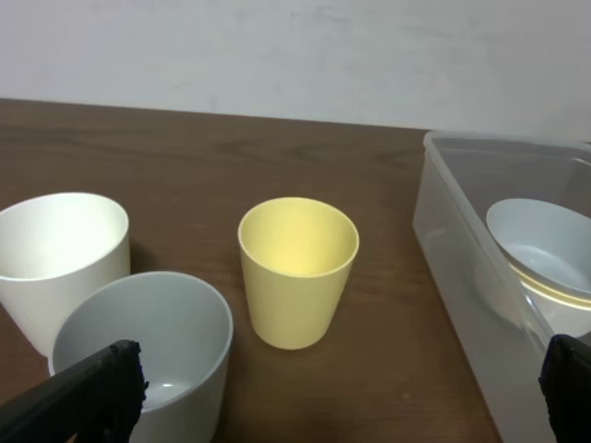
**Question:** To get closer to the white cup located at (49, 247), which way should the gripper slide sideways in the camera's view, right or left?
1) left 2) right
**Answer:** 1

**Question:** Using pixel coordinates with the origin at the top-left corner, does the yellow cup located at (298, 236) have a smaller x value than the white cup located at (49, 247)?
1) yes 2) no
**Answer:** 2

